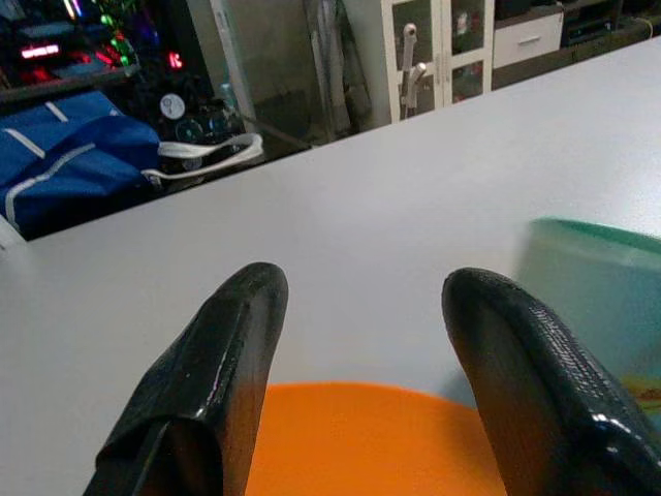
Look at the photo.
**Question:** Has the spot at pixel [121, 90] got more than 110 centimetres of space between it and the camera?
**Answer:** No.

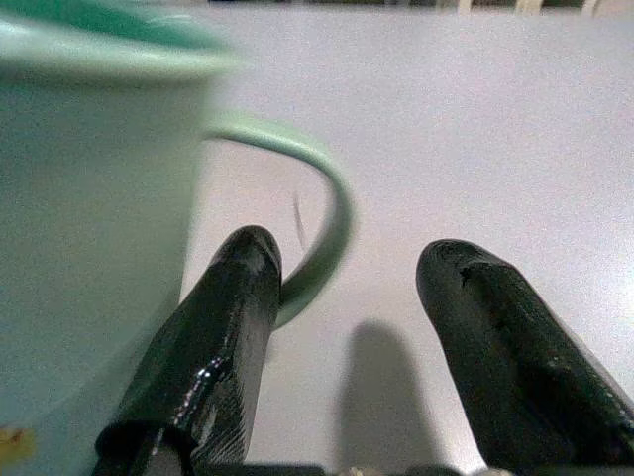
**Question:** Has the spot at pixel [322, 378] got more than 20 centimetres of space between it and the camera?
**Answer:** No.

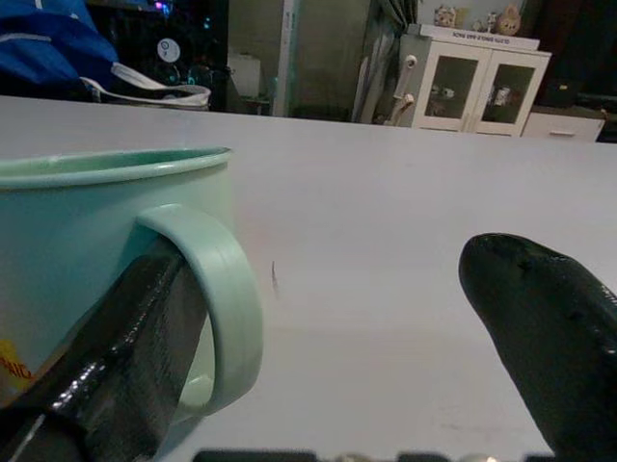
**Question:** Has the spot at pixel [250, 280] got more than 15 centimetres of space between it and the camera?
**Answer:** No.

